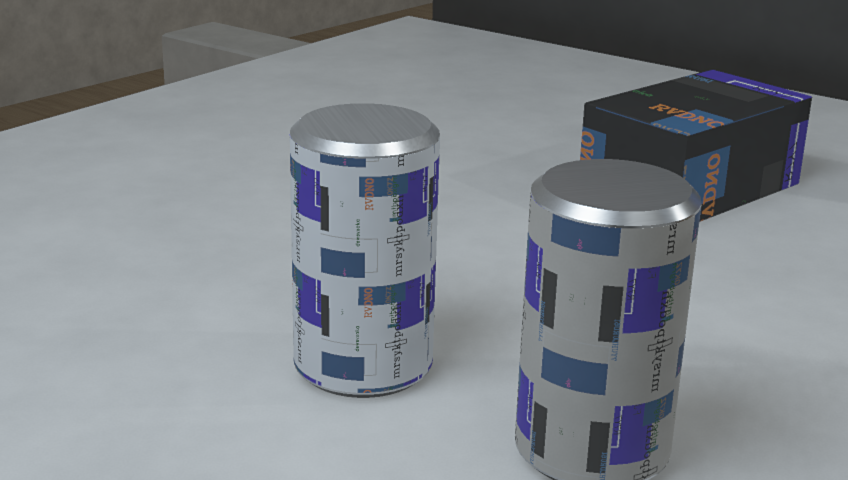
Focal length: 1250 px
The camera is separated from the box seen at [706, 135] by 750 millimeters.
The camera is separated from the point at [597, 248] by 462 millimeters.
The camera is separated from the can seen at [604, 318] by 472 millimeters.
The camera is separated from the point at [638, 125] by 763 millimeters.
